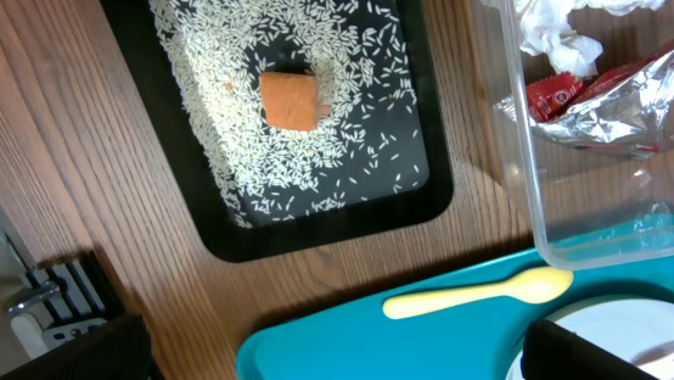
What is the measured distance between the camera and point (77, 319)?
0.344 meters

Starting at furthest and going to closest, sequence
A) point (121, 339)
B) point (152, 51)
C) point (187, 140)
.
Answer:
point (187, 140) > point (152, 51) > point (121, 339)

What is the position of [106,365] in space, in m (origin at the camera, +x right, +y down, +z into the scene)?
(-0.046, 0.035, 0.078)

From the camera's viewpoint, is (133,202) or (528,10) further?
(133,202)

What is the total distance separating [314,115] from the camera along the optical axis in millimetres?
272

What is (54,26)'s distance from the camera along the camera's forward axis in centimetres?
28.5

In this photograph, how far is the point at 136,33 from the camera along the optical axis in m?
0.266

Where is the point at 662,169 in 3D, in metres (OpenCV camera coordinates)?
(0.249, -0.015, 0.300)

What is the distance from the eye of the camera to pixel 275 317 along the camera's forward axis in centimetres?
36.3

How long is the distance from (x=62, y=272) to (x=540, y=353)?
376 millimetres

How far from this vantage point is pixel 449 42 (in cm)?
27.6

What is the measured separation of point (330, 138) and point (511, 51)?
14.4cm

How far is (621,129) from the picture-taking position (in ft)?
0.844

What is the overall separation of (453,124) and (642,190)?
0.526 ft

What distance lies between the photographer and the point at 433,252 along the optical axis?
0.332 meters

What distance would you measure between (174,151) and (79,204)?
0.120 metres

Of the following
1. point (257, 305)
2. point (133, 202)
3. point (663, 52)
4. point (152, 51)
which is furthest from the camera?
point (257, 305)

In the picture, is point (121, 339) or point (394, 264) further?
point (394, 264)

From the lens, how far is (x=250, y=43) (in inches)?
10.95

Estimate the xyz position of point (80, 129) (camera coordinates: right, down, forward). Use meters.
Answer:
(-0.202, -0.048, 0.310)

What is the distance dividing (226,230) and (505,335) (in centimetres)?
26.3

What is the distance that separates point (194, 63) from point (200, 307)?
0.707ft

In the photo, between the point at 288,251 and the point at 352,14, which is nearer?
the point at 352,14
